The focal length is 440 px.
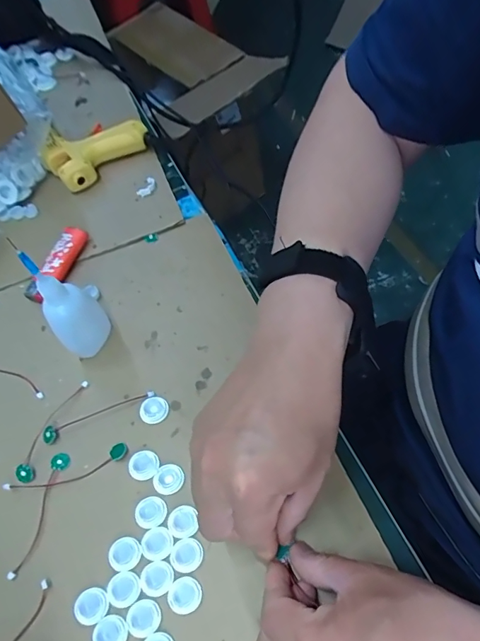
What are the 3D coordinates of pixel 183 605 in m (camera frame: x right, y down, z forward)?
(-0.039, 0.193, 0.274)

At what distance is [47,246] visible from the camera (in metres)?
0.489

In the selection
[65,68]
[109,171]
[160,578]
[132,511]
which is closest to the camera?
[160,578]

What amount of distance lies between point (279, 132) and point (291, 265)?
56.62 inches

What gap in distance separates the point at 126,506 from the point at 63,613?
79 millimetres

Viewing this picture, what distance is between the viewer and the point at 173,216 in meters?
0.480

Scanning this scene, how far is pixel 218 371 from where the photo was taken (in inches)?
14.80

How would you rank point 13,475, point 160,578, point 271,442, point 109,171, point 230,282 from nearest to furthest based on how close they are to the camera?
point 271,442, point 160,578, point 13,475, point 230,282, point 109,171

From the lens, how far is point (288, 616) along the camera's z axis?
21.6cm

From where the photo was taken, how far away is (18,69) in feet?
2.068

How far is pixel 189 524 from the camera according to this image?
304mm

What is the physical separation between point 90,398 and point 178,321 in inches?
3.93

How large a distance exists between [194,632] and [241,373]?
175 millimetres

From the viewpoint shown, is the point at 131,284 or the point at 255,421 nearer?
the point at 255,421

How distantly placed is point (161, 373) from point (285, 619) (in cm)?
22.2

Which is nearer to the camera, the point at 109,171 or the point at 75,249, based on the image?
the point at 75,249

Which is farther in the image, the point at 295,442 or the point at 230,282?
the point at 230,282

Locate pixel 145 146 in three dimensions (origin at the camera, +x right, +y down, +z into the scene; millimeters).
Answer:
(-96, -179, 534)

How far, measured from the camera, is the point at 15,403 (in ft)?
1.273

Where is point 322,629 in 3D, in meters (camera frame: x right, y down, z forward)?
(0.042, 0.159, 0.199)

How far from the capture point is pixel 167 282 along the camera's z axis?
43.5cm

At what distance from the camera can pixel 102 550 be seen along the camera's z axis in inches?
12.01

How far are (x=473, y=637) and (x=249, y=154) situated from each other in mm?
1369
